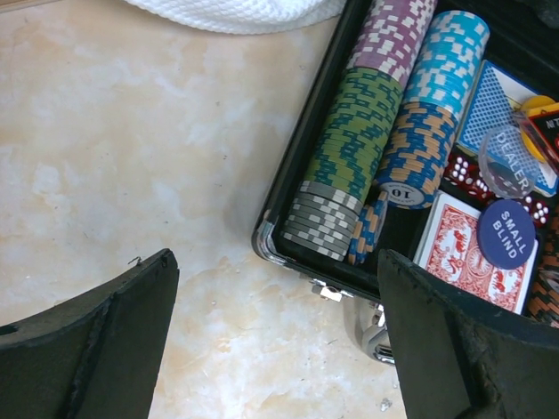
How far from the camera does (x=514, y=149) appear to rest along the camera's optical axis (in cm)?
26.4

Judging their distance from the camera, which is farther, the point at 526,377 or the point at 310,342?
the point at 310,342

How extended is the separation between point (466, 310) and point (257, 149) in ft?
0.595

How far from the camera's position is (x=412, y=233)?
252 millimetres

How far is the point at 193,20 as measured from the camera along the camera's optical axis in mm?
219

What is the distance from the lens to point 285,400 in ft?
0.808

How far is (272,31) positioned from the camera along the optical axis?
250 millimetres

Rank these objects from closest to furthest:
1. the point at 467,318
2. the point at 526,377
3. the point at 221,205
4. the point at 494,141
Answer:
1. the point at 526,377
2. the point at 467,318
3. the point at 221,205
4. the point at 494,141

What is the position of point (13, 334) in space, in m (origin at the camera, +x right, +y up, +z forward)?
(-0.050, -0.023, 0.071)

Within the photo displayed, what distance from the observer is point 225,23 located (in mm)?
227

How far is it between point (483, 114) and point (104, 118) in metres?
0.246

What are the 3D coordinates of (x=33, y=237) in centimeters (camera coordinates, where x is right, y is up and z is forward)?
(-13.7, -1.6, 21.1)

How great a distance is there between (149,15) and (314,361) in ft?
0.796

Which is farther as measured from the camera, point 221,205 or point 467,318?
point 221,205

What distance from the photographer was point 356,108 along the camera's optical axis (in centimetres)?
21.9

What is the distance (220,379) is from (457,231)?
0.178 metres

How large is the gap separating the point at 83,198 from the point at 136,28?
108 millimetres

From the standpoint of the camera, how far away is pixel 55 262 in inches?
8.40

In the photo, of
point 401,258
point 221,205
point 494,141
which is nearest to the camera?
point 401,258

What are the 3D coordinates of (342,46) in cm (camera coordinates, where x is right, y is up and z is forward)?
(3.8, 10.0, 23.5)

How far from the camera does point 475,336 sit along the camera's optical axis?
0.252ft

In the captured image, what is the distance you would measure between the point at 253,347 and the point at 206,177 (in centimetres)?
11.1

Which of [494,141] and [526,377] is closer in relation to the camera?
[526,377]
